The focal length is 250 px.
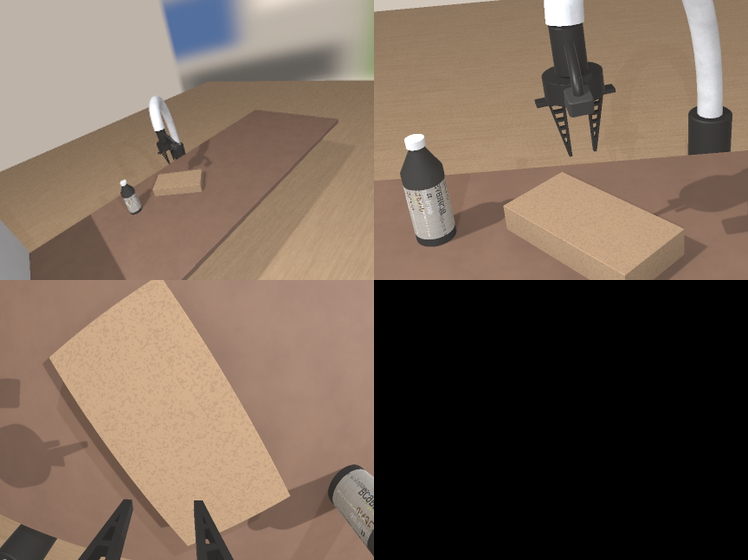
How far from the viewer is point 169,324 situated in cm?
20.4

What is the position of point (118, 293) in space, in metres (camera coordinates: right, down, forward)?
(-0.075, -0.137, 0.240)

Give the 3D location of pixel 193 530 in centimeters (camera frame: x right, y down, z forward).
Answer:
(0.8, 12.6, 26.4)

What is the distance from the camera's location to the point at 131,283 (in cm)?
23.6

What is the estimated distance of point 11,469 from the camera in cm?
30.7

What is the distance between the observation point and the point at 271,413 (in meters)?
0.274

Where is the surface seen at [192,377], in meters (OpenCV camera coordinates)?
(0.005, -0.037, 0.216)

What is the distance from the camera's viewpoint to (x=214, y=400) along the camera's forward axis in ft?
0.727

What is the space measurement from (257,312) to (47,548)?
0.589 meters

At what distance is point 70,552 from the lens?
52.73 inches

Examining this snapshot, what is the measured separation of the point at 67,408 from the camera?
0.910ft

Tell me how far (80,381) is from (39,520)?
0.870 feet

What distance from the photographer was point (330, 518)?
0.317m

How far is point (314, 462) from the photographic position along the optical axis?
0.952ft
